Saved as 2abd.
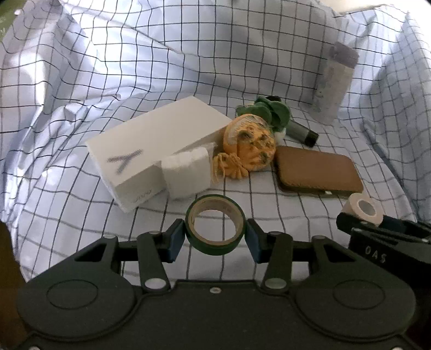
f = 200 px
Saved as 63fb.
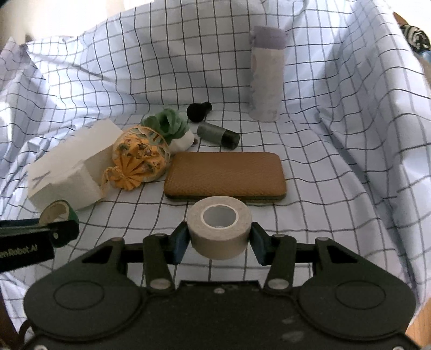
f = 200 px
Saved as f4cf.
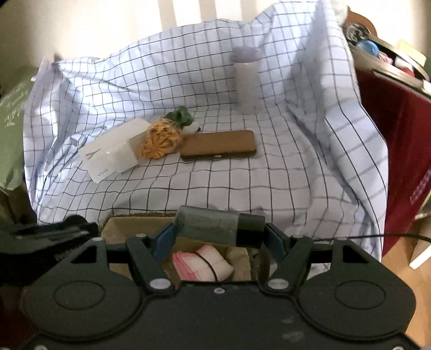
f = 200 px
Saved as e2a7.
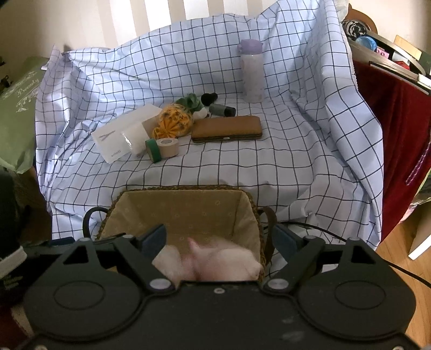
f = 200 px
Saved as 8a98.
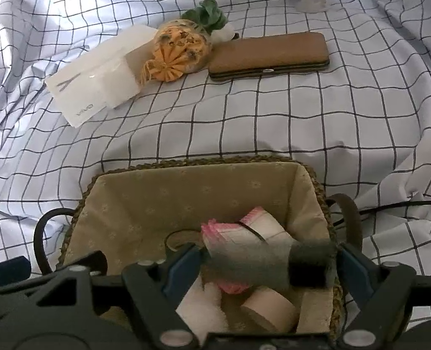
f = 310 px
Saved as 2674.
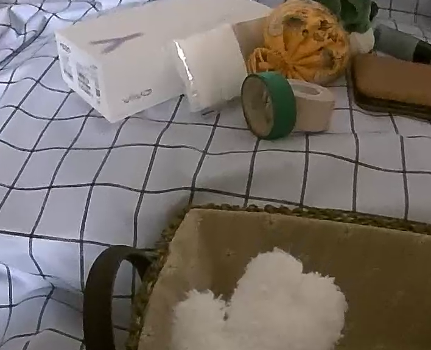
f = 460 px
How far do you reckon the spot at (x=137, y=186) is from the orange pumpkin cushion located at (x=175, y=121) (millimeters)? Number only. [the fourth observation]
167
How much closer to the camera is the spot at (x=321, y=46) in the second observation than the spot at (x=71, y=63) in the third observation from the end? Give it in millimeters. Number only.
177
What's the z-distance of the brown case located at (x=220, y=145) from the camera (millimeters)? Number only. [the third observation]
393
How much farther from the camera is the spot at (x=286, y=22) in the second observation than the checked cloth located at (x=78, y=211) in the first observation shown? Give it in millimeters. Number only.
89
